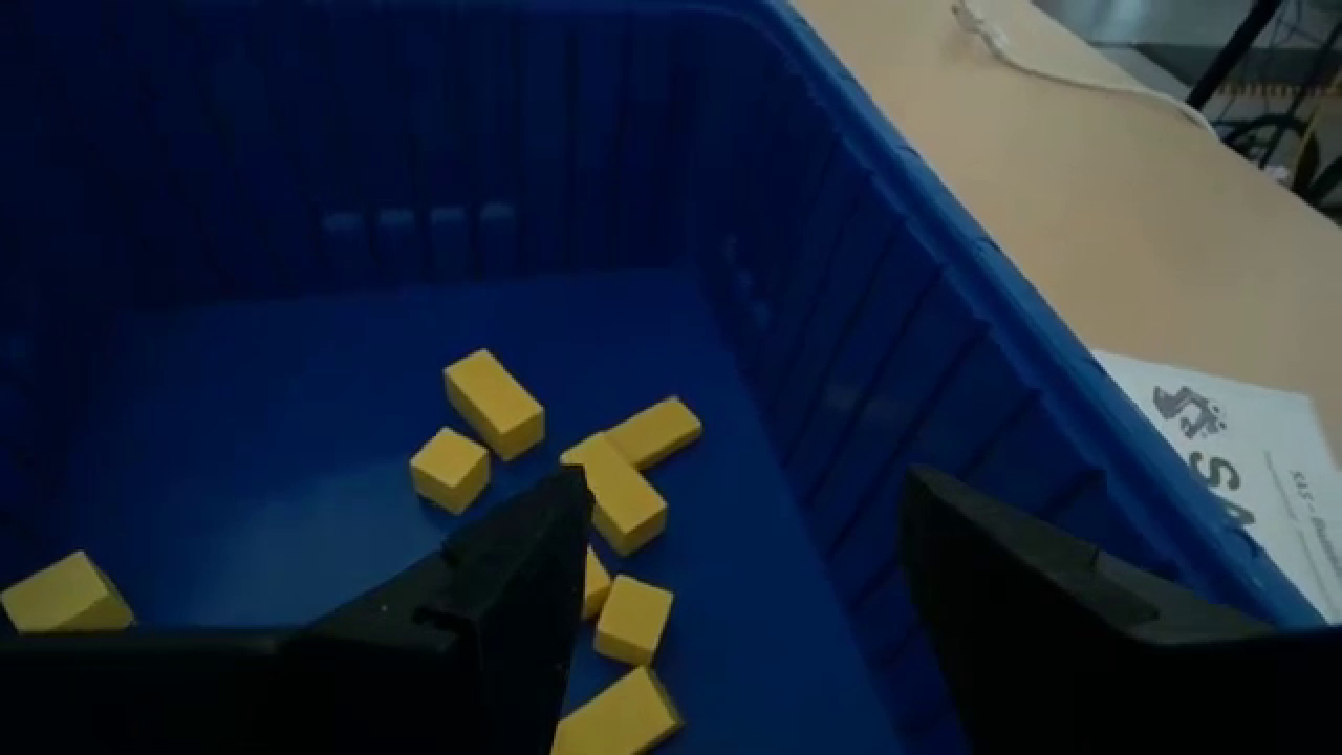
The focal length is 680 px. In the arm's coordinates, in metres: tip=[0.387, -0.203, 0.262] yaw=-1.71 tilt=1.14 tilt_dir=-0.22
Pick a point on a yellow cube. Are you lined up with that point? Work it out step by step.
Yellow cube: pixel (632, 506)
Going straight down, the gripper lands: below the picture
Gap right in the picture ≈ 0.002 m
Gap up in the picture ≈ 0.144 m
Picture right, in the arm's axes = (cos(yaw), sin(yaw)) = (cos(-1.71), sin(-1.71)) = (-0.139, -0.990)
Picture up, in the arm's axes = (-sin(yaw), cos(yaw)) = (0.990, -0.139)
Move = gap right * picture right + gap up * picture up = 0.002 * (-0.139, -0.990) + 0.144 * (0.990, -0.139) = (0.142, -0.022) m
Target = tip + move = (0.387, -0.203) + (0.142, -0.022) = (0.529, -0.225) m
Distance to move = sqrt(0.142^2 + (-0.022)^2) = 0.144 m
Lined up (within 0.02 m)? 0.144 >= 0.02, so no
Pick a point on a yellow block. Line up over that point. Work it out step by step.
Yellow block: pixel (491, 399)
Going straight down, the gripper lands: below the picture
Gap right in the picture ≈ -0.083 m
Gap up in the picture ≈ 0.206 m
Picture right, in the arm's axes = (cos(yaw), sin(yaw)) = (cos(-1.71), sin(-1.71)) = (-0.139, -0.990)
Picture up, in the arm's axes = (-sin(yaw), cos(yaw)) = (0.990, -0.139)
Move = gap right * picture right + gap up * picture up = -0.083 * (-0.139, -0.990) + 0.206 * (0.990, -0.139) = (0.215, 0.054) m
Target = tip + move = (0.387, -0.203) + (0.215, 0.054) = (0.602, -0.149) m
Distance to move = sqrt(0.215^2 + 0.054^2) = 0.222 m
Lined up before moving (within 0.02 m)? 0.222 >= 0.02, so no
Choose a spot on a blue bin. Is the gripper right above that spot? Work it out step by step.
Blue bin: pixel (342, 191)
Going straight down, the gripper lands: below the picture
Gap right in the picture ≈ -0.193 m
Gap up in the picture ≈ 0.311 m
Picture right, in the arm's axes = (cos(yaw), sin(yaw)) = (cos(-1.71), sin(-1.71)) = (-0.139, -0.990)
Picture up, in the arm's axes = (-sin(yaw), cos(yaw)) = (0.990, -0.139)
Move = gap right * picture right + gap up * picture up = -0.193 * (-0.139, -0.990) + 0.311 * (0.990, -0.139) = (0.335, 0.148) m
Target = tip + move = (0.387, -0.203) + (0.335, 0.148) = (0.722, -0.055) m
Distance to move = sqrt(0.335^2 + 0.148^2) = 0.366 m
Lined up (within 0.02 m)? 0.366 >= 0.02, so no
